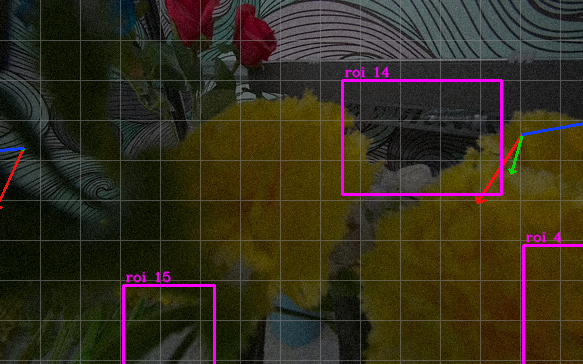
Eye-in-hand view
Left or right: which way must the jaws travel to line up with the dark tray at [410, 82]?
right
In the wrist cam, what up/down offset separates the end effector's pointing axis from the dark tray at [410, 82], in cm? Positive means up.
7.8
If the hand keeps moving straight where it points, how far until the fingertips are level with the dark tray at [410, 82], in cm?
17.3
